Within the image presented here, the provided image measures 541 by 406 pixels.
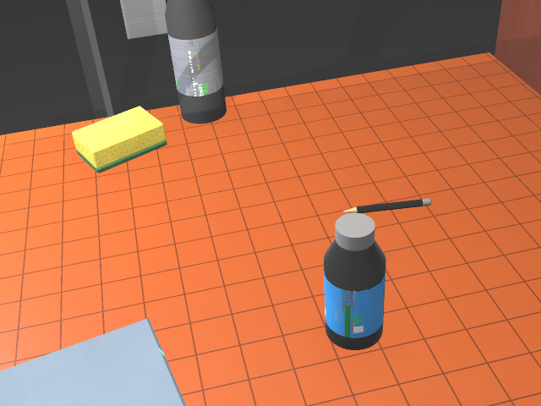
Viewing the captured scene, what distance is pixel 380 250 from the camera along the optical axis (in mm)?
534

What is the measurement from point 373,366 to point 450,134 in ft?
1.210

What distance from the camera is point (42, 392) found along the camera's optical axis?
0.194m

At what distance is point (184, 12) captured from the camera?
0.798 meters

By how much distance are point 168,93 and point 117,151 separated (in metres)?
1.939

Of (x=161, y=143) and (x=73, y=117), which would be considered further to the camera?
(x=73, y=117)

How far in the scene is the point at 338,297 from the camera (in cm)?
53.8

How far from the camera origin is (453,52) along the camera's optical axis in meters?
2.824

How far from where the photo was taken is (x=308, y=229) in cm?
69.8

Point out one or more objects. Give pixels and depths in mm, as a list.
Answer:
- sponge (119, 139): 805 mm
- pencil (390, 205): 710 mm
- bottle (354, 284): 523 mm

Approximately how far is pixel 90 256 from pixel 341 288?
11.15 inches

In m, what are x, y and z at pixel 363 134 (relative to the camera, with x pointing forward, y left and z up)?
(0.838, -0.114, 0.084)

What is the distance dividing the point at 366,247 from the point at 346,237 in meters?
0.019

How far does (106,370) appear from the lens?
0.654ft

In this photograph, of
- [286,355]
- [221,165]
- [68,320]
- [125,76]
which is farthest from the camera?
[125,76]

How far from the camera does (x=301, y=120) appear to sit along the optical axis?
0.874m

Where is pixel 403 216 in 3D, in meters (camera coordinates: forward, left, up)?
(0.704, -0.137, -0.014)

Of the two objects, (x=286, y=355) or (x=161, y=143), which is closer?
(x=286, y=355)
